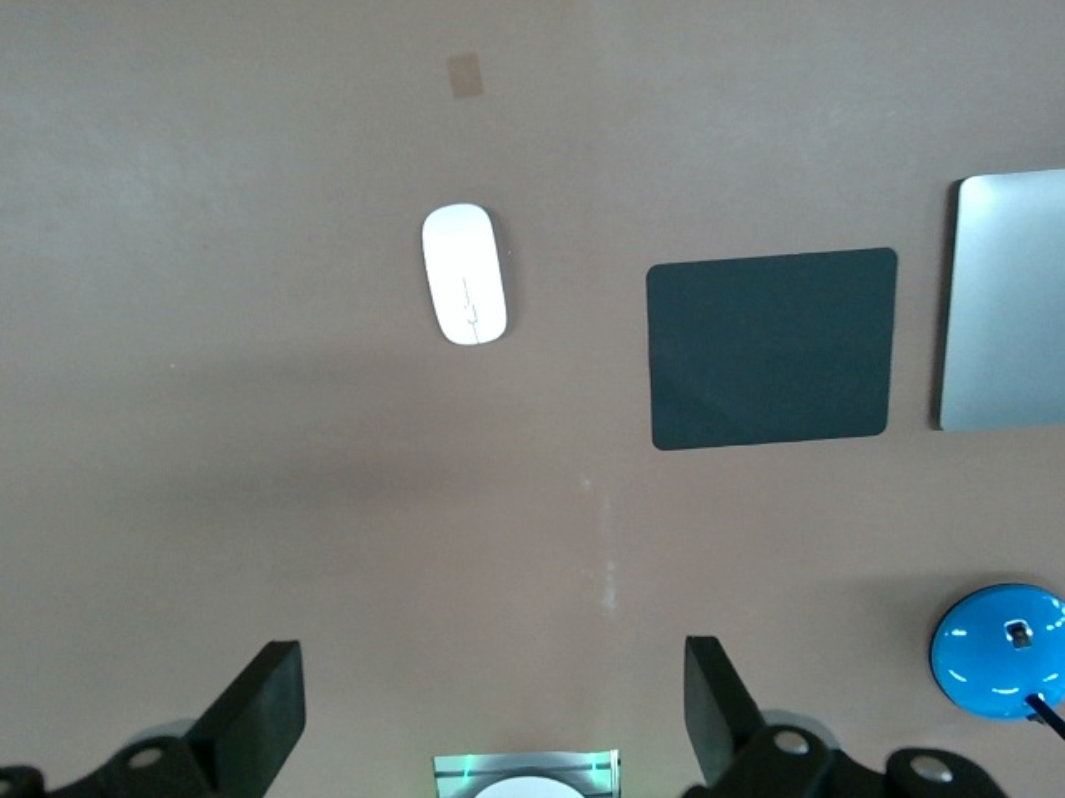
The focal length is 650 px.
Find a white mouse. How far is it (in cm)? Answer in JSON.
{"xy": [460, 248], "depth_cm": 51.3}
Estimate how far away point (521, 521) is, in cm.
59.4
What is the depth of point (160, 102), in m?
0.499
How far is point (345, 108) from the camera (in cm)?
50.0
